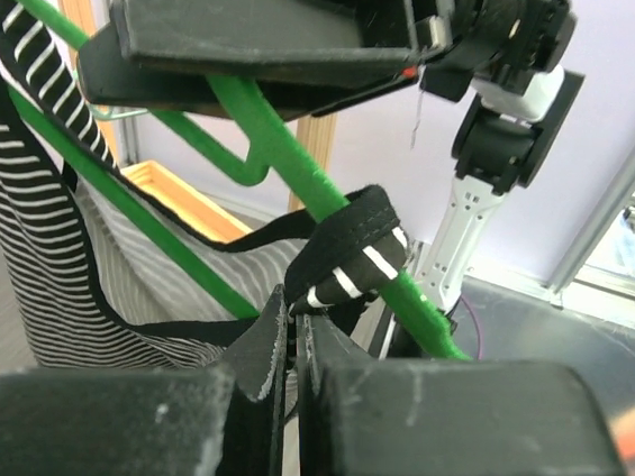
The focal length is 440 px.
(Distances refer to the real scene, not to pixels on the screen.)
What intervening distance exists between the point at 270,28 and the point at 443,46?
5.8 centimetres

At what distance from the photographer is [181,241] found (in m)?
0.185

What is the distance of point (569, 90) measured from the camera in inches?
17.46

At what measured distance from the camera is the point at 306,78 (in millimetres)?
117

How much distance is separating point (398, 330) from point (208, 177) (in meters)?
0.606

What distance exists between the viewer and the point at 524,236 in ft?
2.903

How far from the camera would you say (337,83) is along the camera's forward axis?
0.413 ft

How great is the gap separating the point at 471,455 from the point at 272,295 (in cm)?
10.7

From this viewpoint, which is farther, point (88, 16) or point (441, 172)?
point (441, 172)

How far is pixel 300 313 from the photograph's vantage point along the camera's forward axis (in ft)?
0.403

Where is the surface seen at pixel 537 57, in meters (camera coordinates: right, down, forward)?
(0.124, -0.101, 0.250)

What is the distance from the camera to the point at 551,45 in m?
0.245

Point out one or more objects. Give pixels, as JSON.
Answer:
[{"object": "green hanger", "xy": [282, 148]}]

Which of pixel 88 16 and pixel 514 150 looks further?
pixel 88 16

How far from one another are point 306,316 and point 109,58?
81 mm

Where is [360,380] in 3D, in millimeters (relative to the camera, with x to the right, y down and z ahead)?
(4, 12, 38)

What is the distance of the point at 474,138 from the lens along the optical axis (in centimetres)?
49.1
